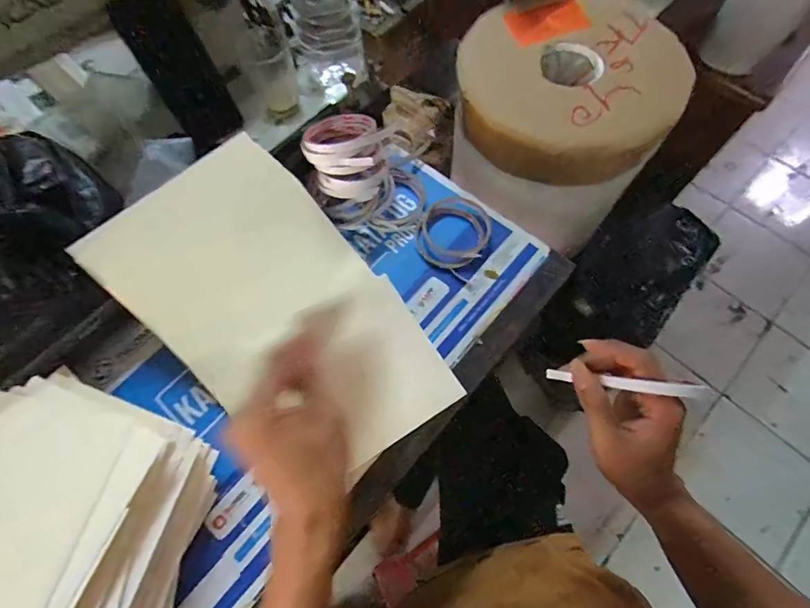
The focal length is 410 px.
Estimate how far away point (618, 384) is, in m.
0.32
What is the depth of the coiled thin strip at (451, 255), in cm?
50.1
